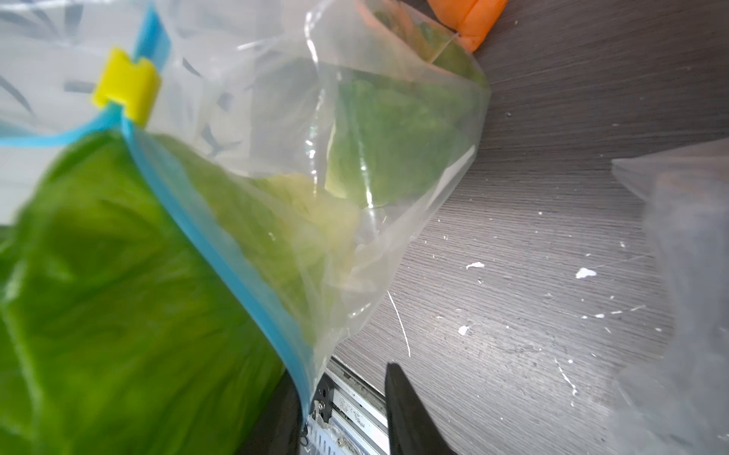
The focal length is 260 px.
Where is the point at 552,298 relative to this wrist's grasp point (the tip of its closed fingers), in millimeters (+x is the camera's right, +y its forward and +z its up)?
(158, 105, 0)

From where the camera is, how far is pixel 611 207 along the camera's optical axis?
17.6 cm

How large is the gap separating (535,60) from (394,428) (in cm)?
26.1

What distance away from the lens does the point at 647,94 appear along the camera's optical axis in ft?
0.538

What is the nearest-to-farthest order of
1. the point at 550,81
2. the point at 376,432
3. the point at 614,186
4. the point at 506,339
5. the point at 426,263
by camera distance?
the point at 614,186 → the point at 550,81 → the point at 506,339 → the point at 426,263 → the point at 376,432

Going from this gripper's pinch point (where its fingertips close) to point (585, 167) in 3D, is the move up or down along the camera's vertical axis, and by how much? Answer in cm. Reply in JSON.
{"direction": "up", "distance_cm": 9.3}

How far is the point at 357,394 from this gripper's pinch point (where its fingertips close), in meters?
0.302

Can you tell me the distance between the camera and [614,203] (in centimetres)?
17.5

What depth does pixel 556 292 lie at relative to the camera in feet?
0.649

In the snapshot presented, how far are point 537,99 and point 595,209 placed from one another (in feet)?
0.296

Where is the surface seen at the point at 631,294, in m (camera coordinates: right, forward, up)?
(0.188, 0.170, -0.040)

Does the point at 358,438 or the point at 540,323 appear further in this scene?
the point at 358,438

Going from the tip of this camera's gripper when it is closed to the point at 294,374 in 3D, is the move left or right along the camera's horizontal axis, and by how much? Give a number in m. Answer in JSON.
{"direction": "left", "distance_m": 0.019}

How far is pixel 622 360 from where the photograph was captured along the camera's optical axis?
17.3cm

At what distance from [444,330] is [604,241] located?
0.147m

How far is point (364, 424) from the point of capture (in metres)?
0.339

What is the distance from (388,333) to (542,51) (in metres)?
0.295

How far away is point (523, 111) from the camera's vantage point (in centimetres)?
21.1

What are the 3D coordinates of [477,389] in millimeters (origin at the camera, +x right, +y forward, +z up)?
(120, 241, -142)

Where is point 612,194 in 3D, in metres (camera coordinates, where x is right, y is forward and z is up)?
(0.181, 0.176, 0.023)

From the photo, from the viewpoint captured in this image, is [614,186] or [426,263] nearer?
[614,186]

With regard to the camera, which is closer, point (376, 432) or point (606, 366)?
point (606, 366)

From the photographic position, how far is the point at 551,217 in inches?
7.85

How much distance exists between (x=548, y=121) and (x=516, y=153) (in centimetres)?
2.9

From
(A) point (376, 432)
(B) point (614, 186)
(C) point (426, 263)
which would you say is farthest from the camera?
(A) point (376, 432)

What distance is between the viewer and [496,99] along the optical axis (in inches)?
8.86

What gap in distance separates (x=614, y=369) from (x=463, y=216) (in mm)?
144
